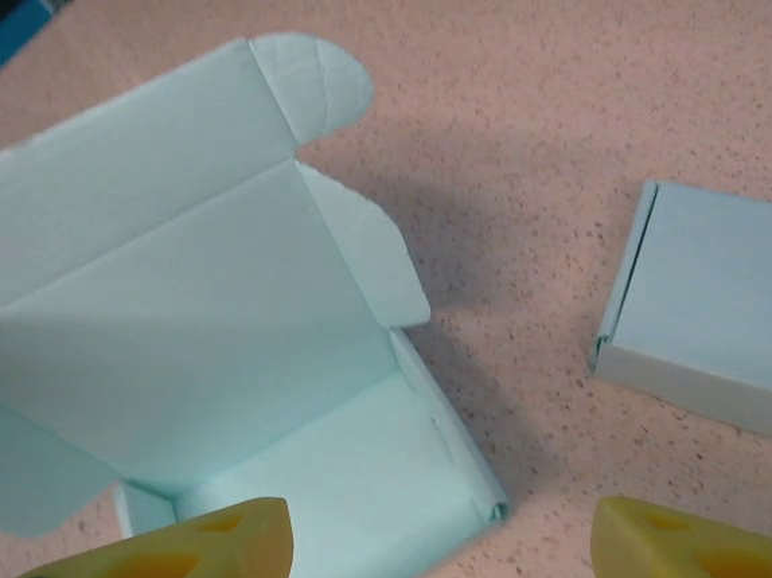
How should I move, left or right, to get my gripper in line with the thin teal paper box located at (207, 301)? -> That's left.
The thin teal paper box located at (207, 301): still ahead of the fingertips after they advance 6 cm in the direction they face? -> Yes.
